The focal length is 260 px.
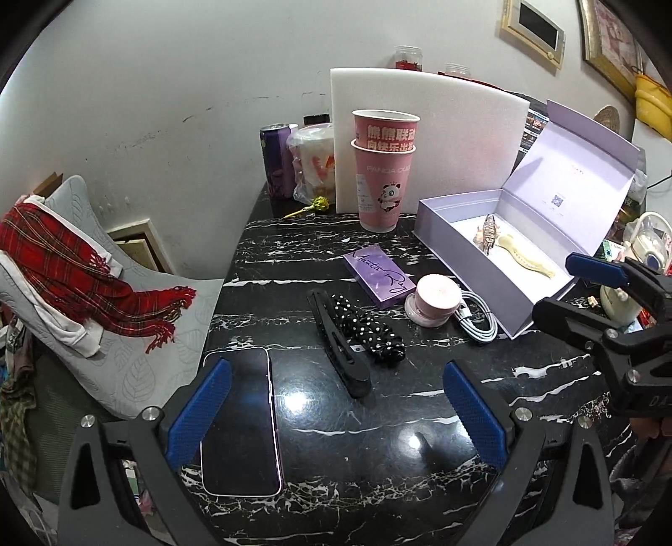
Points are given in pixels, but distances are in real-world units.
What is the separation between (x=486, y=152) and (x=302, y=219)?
348mm

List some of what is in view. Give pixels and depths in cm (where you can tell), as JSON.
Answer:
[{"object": "red plaid scarf", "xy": [76, 269]}, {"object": "purple can", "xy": [277, 160], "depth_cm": 41.3}, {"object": "phone", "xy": [242, 420], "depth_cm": 19.3}, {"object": "pink round compact", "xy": [435, 298], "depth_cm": 25.2}, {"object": "white foam board", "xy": [441, 135], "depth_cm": 33.0}, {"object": "polka-dot scrunchie", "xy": [370, 330], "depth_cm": 24.3}]

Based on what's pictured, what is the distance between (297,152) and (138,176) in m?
0.563

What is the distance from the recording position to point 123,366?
0.475 m

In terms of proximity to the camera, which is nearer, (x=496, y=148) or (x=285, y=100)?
(x=496, y=148)

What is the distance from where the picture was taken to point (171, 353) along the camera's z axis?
54.8cm

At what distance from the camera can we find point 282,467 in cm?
16.9

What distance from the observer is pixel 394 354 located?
222 millimetres

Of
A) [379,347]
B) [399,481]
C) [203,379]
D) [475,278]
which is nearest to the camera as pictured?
[203,379]

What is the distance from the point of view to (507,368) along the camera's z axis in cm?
22.0

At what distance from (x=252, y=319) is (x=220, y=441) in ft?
0.463

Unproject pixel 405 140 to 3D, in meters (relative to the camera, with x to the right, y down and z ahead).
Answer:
(0.088, -0.179, 0.278)

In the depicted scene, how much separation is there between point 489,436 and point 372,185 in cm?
32.1

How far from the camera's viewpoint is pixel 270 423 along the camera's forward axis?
0.193m

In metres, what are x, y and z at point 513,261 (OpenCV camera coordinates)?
(0.282, -0.037, 0.334)

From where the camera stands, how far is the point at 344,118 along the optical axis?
32.4 centimetres

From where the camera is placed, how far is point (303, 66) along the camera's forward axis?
0.418 metres

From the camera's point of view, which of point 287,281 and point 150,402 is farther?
point 150,402
